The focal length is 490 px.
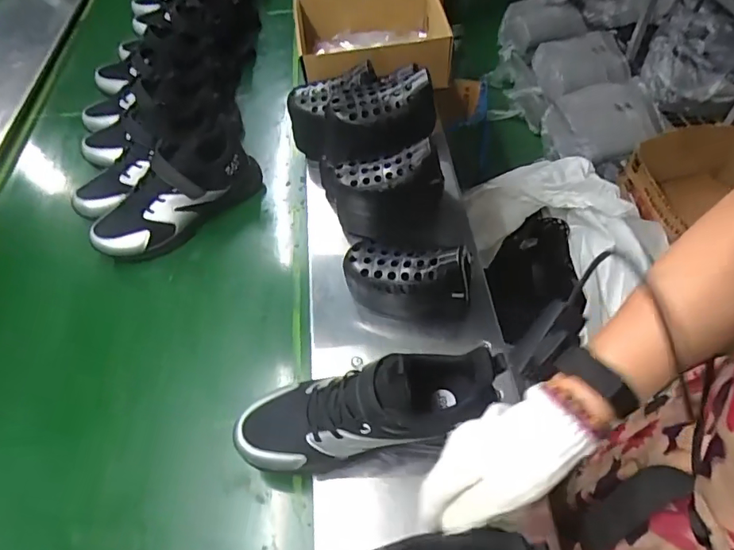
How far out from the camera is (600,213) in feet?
3.23

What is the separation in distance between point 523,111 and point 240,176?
4.413ft

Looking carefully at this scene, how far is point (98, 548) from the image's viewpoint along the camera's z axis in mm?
529

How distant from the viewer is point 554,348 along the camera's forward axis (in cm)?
38.0

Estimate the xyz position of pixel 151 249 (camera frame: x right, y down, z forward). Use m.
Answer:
(-0.329, -0.038, 0.754)

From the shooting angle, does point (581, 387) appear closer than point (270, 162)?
Yes

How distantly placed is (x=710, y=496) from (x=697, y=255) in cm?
15.1

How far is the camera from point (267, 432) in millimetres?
498

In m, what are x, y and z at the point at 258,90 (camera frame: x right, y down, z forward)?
(-0.225, -0.383, 1.025)

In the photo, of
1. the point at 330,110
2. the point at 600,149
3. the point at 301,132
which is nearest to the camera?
the point at 330,110

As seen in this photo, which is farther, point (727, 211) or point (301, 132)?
point (301, 132)

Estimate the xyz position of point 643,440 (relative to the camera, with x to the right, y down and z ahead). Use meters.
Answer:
(0.244, 0.146, 0.435)

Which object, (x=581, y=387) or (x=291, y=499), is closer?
(x=581, y=387)

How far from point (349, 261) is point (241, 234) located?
0.30 metres

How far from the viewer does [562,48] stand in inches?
66.84

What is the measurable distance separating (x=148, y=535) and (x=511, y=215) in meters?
0.83

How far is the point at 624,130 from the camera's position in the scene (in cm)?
144.2

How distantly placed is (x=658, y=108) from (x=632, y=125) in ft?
0.41

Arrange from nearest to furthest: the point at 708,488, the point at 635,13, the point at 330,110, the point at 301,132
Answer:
the point at 708,488
the point at 330,110
the point at 301,132
the point at 635,13

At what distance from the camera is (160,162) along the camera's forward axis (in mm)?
712

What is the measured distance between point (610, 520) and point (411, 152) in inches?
16.82

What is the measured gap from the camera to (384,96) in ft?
2.03

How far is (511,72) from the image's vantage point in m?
1.80
